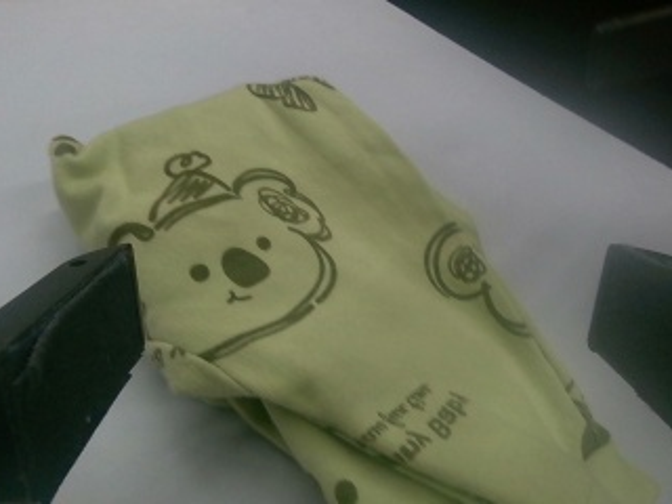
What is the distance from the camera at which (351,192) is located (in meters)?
0.188

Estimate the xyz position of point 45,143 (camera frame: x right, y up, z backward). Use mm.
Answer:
(-136, 51, -206)

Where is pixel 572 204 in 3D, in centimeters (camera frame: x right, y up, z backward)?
(15.7, 3.2, -31.0)

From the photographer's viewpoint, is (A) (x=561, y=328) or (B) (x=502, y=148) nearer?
(A) (x=561, y=328)

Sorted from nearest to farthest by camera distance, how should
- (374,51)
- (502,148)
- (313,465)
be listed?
(313,465), (502,148), (374,51)

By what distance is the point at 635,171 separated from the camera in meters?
0.374

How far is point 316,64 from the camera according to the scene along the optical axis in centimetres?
34.6

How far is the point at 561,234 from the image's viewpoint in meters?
0.281

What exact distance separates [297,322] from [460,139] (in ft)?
0.760

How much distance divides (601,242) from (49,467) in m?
0.308

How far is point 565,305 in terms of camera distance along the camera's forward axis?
9.17 inches

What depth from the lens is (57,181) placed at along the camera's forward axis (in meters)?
0.150

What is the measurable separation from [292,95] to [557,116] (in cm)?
30.0

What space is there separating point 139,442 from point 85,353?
0.257 ft

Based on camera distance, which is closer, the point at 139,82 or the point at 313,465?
the point at 313,465

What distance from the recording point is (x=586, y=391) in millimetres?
201

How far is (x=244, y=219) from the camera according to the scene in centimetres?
16.4
